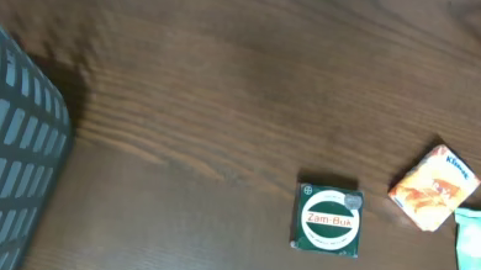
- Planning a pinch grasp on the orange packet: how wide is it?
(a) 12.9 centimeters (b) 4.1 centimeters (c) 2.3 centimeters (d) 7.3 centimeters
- (d) 7.3 centimeters
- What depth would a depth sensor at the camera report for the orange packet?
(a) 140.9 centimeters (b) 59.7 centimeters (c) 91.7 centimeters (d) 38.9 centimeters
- (d) 38.9 centimeters
